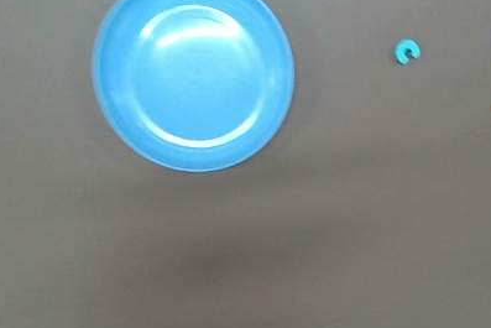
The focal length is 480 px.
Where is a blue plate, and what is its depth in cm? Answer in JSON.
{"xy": [194, 72], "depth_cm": 49.7}
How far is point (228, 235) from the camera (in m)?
0.549
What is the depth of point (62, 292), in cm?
54.8
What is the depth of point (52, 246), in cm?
53.3
